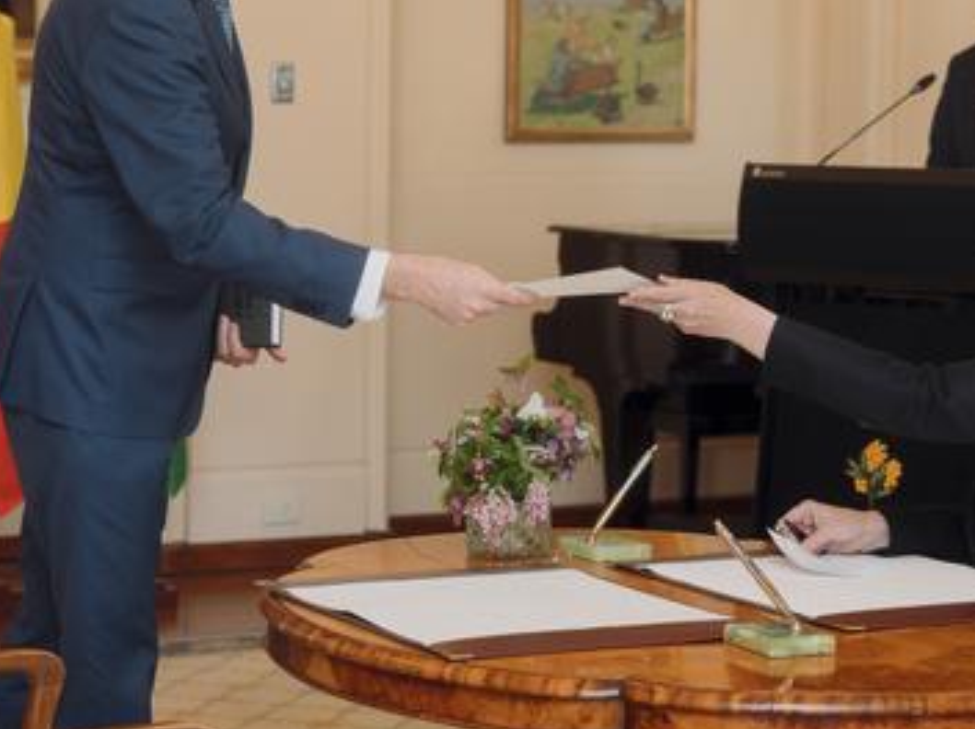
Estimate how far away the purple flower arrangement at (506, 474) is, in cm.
341.6
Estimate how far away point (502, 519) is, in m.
3.328
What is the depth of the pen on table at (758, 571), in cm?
275.7
